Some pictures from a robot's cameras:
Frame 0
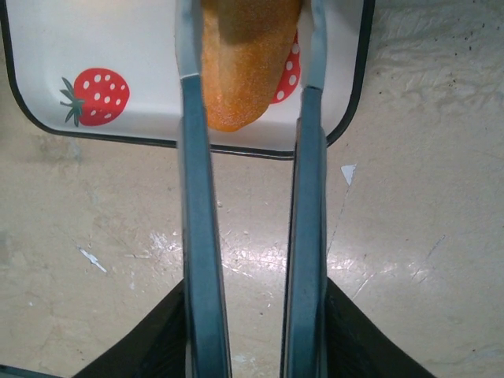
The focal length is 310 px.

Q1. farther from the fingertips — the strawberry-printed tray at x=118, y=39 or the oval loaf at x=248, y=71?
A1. the strawberry-printed tray

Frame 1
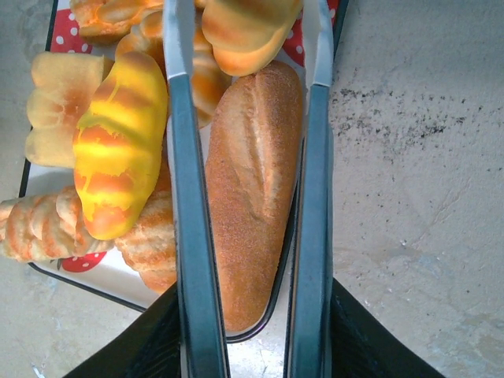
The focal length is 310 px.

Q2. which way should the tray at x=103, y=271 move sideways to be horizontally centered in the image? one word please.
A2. right

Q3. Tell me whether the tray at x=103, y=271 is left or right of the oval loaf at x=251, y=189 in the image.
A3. left

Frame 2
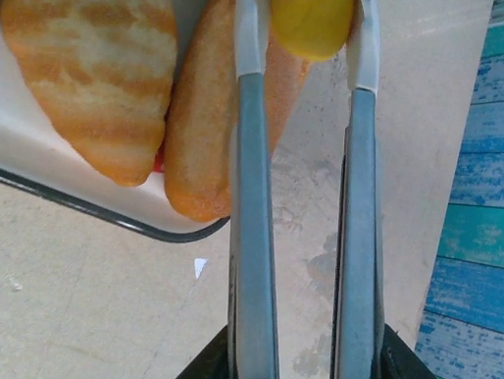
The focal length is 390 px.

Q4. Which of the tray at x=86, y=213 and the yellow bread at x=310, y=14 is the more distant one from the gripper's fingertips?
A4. the tray

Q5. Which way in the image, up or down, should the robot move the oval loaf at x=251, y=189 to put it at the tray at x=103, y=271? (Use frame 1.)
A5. down

